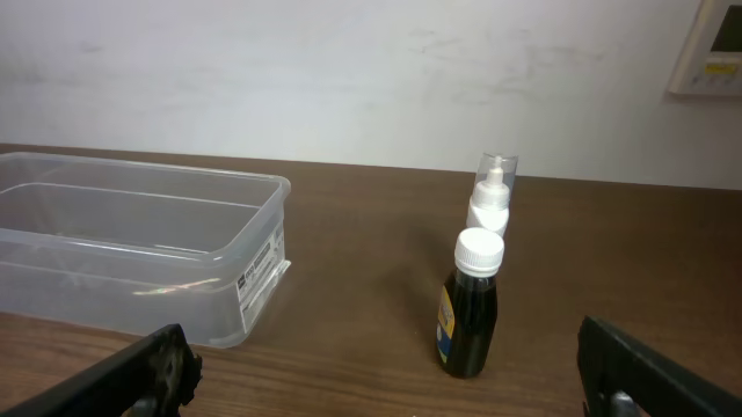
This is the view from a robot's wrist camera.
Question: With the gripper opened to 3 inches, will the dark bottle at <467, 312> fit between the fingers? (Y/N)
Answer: Y.

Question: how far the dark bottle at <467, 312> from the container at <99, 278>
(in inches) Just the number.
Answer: 11

